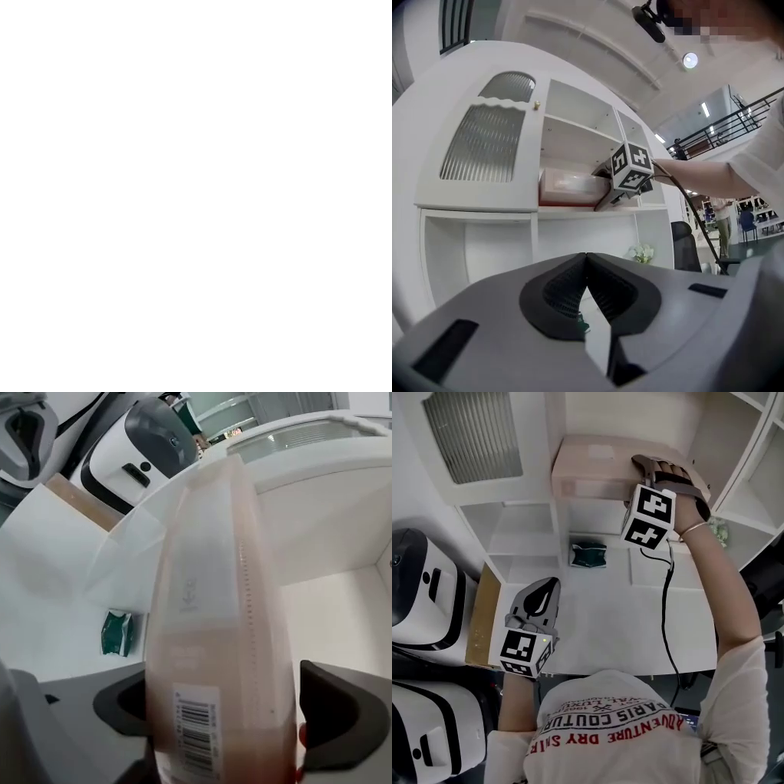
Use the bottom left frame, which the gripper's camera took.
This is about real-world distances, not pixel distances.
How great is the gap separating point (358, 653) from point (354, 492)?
0.262 metres

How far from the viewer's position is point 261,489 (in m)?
0.119

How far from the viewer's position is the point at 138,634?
516 mm

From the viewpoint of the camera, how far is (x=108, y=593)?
394 millimetres

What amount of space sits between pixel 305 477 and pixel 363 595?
0.259 meters

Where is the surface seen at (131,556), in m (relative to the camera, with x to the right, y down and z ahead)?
(-0.108, -0.051, 0.242)

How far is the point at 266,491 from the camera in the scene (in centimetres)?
11.9

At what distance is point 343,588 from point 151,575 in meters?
0.386

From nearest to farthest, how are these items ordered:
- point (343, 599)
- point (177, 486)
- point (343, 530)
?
point (343, 530) → point (343, 599) → point (177, 486)

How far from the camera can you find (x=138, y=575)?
0.291 meters

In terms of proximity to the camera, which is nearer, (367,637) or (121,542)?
(367,637)

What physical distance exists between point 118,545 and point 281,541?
51.5 centimetres

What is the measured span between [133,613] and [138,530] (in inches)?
11.41

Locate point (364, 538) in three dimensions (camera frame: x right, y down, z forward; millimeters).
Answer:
(250, -84, 125)

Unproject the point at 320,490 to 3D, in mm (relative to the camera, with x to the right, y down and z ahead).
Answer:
(119, -104, 99)

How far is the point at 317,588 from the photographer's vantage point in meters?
0.233

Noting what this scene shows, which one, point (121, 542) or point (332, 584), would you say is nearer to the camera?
point (332, 584)

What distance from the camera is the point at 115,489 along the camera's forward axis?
67.0 cm

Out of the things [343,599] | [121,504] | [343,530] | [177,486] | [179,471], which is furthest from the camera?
[121,504]

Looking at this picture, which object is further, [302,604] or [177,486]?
[177,486]

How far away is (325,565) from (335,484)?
17.0 centimetres

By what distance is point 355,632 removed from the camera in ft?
0.511

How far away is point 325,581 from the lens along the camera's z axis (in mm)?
225
